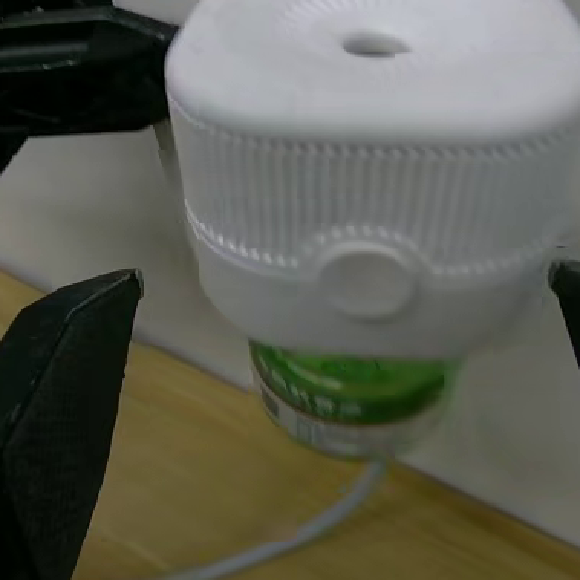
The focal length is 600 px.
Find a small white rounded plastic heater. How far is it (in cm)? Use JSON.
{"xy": [380, 112], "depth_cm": 6.8}
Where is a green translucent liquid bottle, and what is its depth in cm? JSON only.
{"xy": [352, 407], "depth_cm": 11.2}
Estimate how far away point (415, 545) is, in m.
0.265
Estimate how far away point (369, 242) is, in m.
0.076
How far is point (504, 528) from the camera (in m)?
0.270
